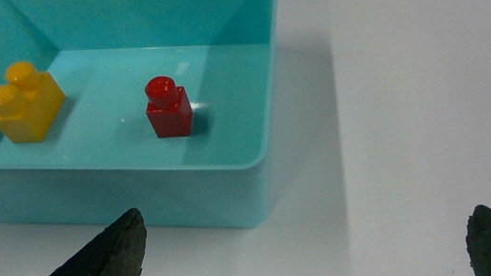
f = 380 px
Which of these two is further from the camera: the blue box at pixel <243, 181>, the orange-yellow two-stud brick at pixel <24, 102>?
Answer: the orange-yellow two-stud brick
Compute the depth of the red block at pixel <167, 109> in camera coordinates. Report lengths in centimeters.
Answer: 33.1 cm
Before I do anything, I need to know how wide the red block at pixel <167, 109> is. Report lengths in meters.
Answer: 0.038 m
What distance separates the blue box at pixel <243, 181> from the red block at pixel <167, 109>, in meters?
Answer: 0.133 m
